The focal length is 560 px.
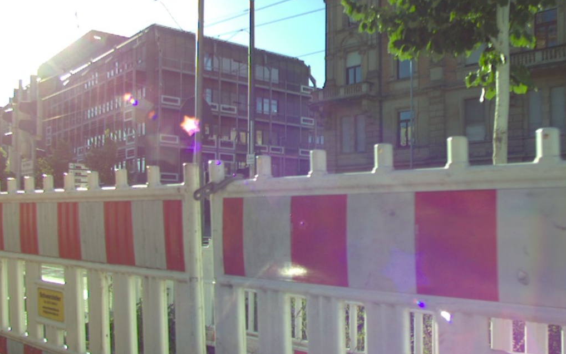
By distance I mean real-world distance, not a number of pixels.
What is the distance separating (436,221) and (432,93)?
22.9 ft

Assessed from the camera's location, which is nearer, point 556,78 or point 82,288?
point 82,288

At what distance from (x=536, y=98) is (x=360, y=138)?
10.4 meters

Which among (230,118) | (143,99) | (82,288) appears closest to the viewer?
(82,288)

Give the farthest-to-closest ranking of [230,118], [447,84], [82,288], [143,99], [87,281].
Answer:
[230,118] > [143,99] > [447,84] > [87,281] > [82,288]

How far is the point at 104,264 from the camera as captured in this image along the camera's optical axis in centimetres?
1531

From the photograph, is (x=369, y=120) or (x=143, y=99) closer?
(x=369, y=120)

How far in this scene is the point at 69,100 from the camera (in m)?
74.4

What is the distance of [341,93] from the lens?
34.5 m

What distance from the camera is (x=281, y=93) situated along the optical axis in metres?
70.1

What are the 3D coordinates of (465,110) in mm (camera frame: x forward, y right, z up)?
(30632, 9960, 3493)

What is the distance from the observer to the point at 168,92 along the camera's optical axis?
61.1m

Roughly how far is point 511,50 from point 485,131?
27487mm

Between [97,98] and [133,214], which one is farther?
[97,98]

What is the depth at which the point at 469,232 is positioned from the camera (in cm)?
2981

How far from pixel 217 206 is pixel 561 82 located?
43514 millimetres

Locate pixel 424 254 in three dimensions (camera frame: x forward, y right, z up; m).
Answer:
(15.41, 3.92, -2.10)

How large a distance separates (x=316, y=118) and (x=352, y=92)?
12.2 ft

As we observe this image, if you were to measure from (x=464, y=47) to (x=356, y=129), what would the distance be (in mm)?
31082

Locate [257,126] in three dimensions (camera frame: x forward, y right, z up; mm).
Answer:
(68966, -3072, 6109)

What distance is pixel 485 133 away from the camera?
2991 centimetres

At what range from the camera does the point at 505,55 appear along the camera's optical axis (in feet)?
13.5

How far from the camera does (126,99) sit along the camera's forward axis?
6033 cm
